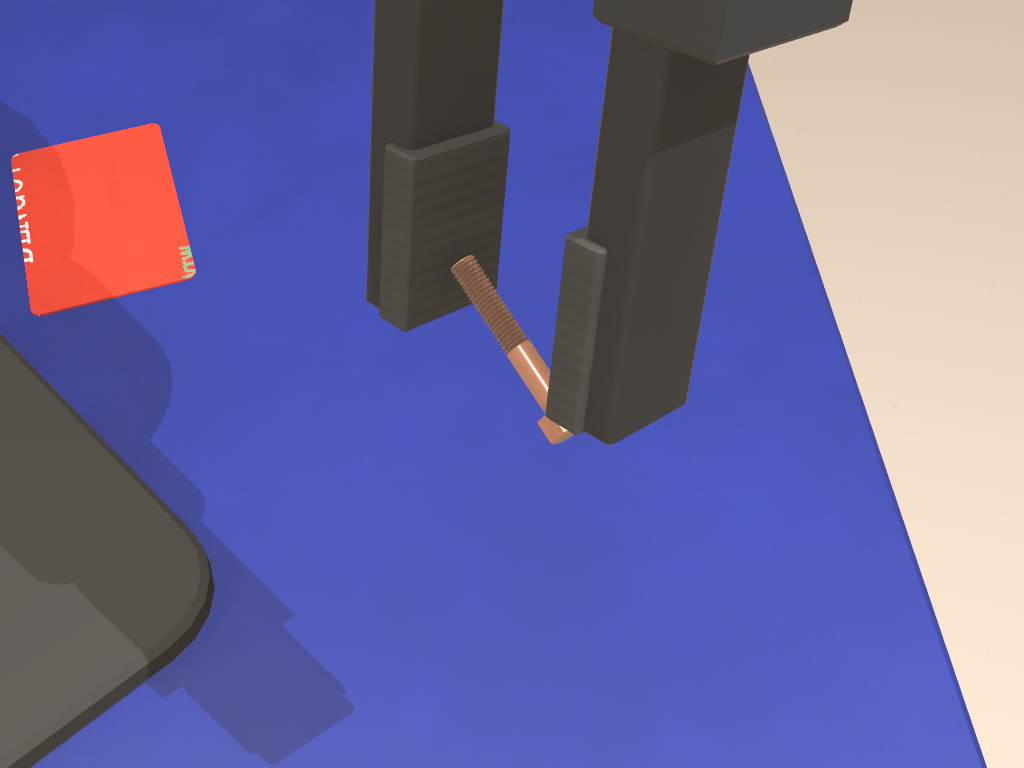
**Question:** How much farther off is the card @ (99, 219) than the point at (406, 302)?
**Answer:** 23.2cm

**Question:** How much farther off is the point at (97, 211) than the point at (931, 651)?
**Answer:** 12.1cm

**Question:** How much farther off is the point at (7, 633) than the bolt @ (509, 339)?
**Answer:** 11.6cm

